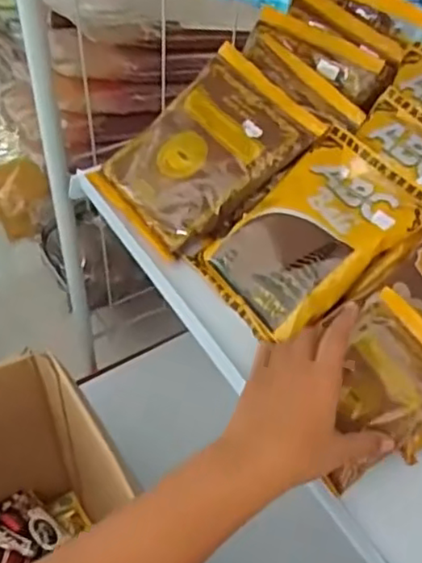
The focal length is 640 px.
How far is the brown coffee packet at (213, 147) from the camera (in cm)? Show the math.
Opposite edges: (278, 86), (143, 222)
Physical size: about 17.7 cm
Size in the image = sqrt((278 - 143)^2 + (222 - 86)^2) = 192 px
Depth = focal length * physical size / size in the image = 640 * 17.7 / 192 = 59.0 cm
